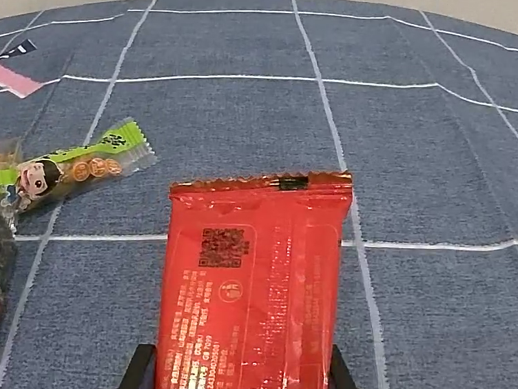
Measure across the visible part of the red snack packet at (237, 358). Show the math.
Real span ~ 4.5 cm
Endpoints: (157, 357), (328, 361)
Apparent span = sqrt((328 - 157)**2 + (361 - 357)**2) = 171 px
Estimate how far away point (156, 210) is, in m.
0.171
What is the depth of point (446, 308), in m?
0.140
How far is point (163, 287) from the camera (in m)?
0.123
